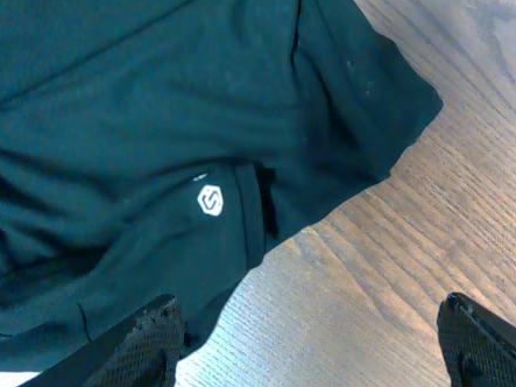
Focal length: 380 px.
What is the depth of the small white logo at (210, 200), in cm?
22.8
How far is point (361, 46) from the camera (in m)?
0.290
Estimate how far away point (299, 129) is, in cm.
27.7
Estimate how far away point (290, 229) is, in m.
0.272
